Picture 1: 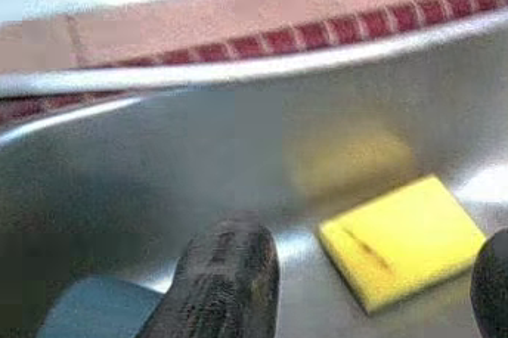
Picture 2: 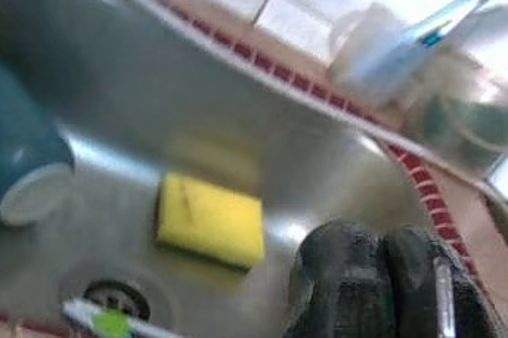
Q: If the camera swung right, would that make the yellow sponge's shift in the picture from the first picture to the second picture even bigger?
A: Yes.
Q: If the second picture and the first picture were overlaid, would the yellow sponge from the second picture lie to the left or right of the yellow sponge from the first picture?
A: Left.
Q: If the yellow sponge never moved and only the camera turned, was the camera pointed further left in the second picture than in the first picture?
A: No.
